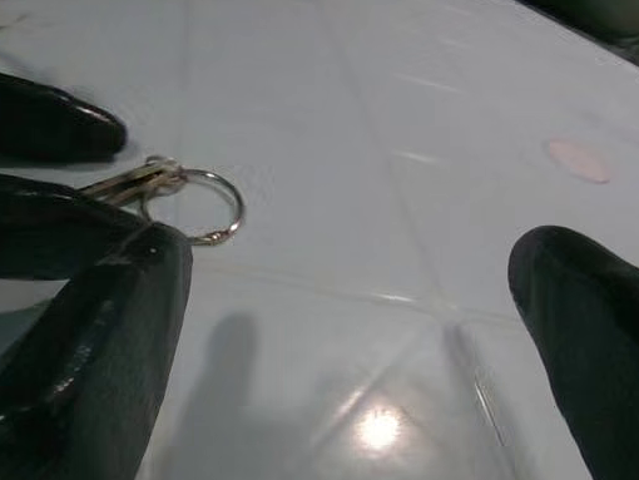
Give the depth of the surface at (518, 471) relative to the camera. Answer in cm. 17.1
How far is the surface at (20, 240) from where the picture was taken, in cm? 12.5
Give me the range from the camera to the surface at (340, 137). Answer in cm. 28.8
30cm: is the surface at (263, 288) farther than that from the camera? No
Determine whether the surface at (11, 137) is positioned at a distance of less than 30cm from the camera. Yes
